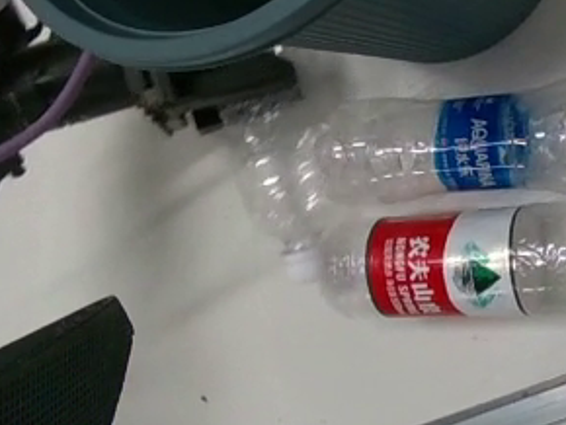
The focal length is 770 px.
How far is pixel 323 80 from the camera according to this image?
0.53m

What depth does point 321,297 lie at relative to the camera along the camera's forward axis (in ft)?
1.78

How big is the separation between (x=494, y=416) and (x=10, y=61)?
372 mm

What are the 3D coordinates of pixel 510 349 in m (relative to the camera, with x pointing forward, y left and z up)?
(0.467, -0.144, -0.087)

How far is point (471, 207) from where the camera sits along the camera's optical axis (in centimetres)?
47.3

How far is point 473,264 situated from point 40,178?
1.411ft

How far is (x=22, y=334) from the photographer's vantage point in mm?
726

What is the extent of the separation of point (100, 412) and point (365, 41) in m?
0.27

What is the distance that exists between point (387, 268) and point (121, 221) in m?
0.28

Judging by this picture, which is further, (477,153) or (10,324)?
(10,324)

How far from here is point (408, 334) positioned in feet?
1.66

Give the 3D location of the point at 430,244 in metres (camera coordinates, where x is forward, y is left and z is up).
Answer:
(0.429, -0.084, -0.018)

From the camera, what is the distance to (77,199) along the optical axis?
0.68 m

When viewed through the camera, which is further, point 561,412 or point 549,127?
point 561,412

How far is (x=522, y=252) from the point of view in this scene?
401mm

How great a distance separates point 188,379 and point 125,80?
0.807 ft

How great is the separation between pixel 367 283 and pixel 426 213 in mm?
70

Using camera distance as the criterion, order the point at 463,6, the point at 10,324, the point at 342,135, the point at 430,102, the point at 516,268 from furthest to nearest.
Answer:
the point at 10,324
the point at 342,135
the point at 430,102
the point at 516,268
the point at 463,6

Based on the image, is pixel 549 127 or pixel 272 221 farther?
pixel 272 221

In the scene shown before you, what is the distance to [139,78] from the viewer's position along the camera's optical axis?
48.9 centimetres

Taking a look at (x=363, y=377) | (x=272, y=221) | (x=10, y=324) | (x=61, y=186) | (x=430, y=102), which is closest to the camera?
(x=430, y=102)

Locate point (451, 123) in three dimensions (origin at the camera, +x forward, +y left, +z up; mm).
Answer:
(422, -95, 50)

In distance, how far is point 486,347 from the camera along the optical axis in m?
0.48
